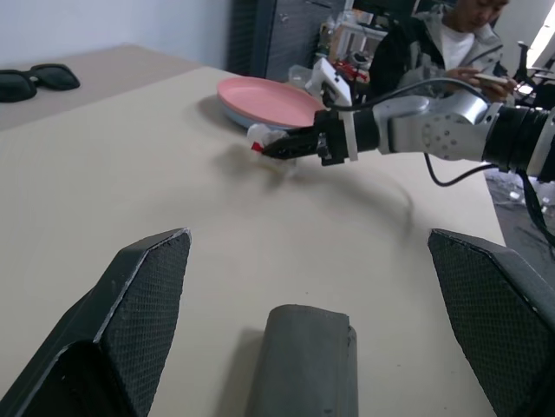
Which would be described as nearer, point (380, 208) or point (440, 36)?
point (380, 208)

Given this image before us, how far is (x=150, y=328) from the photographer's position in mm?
74

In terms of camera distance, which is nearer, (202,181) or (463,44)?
(202,181)

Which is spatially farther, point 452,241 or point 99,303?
point 452,241

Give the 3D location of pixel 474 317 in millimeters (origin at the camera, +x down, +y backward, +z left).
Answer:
(25, -77, -45)

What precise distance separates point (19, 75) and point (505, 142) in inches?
23.70

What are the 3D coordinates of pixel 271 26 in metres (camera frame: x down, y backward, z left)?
(-0.554, -1.034, 0.017)

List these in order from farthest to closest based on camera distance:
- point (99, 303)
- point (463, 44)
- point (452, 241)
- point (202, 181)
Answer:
point (463, 44)
point (202, 181)
point (452, 241)
point (99, 303)

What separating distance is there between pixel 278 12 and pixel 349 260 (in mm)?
968

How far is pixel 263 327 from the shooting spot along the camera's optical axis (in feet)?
0.794

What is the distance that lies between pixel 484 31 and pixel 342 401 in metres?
1.436

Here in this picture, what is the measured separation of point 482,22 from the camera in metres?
1.154

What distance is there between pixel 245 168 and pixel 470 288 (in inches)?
13.99

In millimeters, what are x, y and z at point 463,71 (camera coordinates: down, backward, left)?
(-418, -1032, -565)

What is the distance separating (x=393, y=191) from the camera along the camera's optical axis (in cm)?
44.2

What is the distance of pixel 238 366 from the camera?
216 millimetres

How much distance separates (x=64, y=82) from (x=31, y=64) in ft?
0.436

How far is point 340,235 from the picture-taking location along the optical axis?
34.6 cm

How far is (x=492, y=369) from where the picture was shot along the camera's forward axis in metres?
0.070

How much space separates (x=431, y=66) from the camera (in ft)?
4.073

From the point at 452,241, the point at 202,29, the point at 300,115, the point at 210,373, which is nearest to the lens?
the point at 452,241

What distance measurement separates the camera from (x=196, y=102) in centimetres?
56.3
